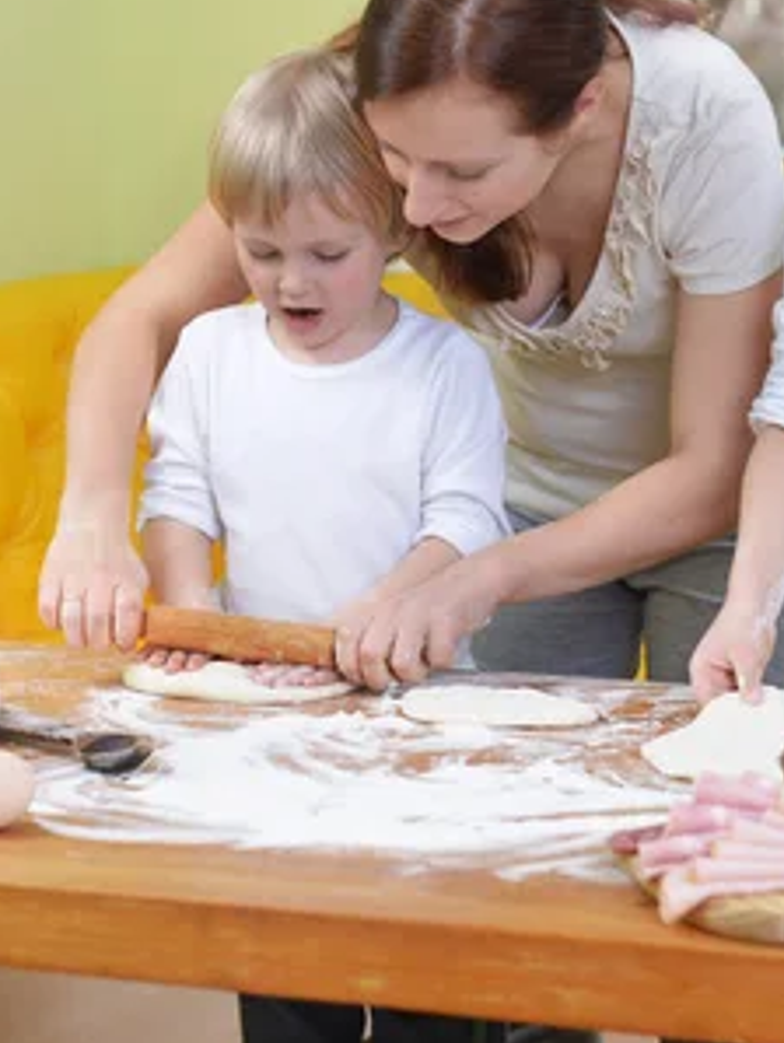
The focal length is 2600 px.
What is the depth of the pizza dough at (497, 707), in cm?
202.0
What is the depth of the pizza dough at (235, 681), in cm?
211.5
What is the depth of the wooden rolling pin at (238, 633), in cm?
215.6
